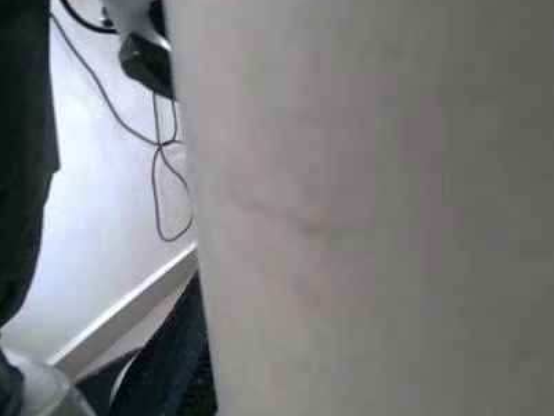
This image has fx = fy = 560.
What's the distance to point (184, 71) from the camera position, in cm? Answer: Depth: 5.2 cm.
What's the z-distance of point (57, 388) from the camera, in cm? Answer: Estimated at 35.1 cm.
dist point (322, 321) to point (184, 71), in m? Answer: Around 0.026 m, point to point.
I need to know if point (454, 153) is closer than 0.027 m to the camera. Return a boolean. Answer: false
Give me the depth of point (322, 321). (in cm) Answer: Estimated at 5.1 cm.
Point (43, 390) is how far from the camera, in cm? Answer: About 34.9 cm.
